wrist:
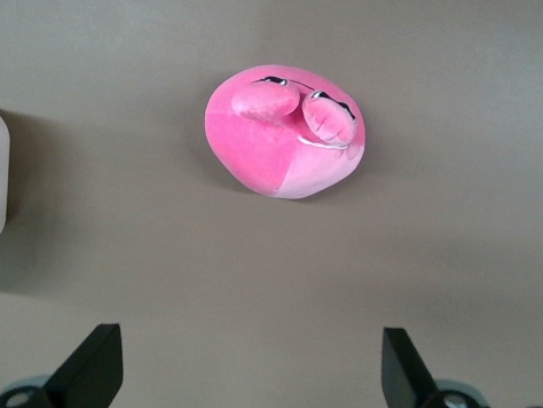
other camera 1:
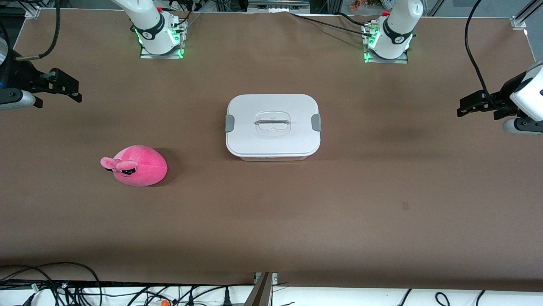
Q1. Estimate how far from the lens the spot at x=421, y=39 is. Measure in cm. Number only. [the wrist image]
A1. 54.6

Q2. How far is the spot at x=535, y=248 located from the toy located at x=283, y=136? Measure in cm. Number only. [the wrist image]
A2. 40.4

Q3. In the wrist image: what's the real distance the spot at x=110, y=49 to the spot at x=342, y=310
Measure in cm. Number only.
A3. 47.1

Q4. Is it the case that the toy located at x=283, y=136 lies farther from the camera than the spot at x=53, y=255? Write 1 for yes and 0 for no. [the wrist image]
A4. 0

